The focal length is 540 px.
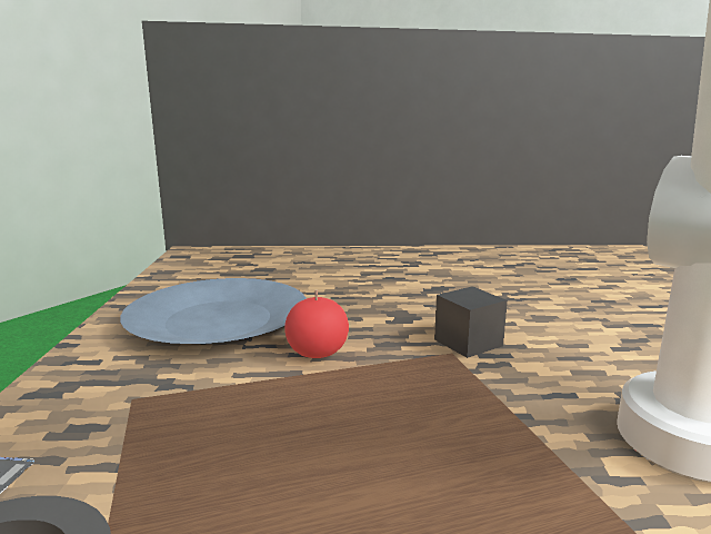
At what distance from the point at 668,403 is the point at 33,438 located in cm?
46.2

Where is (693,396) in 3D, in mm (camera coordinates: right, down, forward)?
(232, 89, 361)

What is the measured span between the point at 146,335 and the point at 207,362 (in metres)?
0.070

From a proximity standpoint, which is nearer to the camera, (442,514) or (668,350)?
(442,514)

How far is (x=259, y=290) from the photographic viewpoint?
0.688 metres

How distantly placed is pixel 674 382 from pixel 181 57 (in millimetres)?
800

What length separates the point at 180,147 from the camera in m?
0.895

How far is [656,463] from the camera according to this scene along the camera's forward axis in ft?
1.210

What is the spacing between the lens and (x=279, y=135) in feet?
2.925

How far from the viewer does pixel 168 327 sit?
60.1 cm

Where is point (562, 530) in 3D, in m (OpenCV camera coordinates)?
(0.123, 0.156, 0.317)

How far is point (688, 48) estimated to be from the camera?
2.820 ft

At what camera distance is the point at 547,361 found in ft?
1.728

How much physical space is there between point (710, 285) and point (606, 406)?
0.496ft

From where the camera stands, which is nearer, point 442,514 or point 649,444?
point 442,514

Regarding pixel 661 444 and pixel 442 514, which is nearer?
pixel 442 514

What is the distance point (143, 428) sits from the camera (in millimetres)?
425
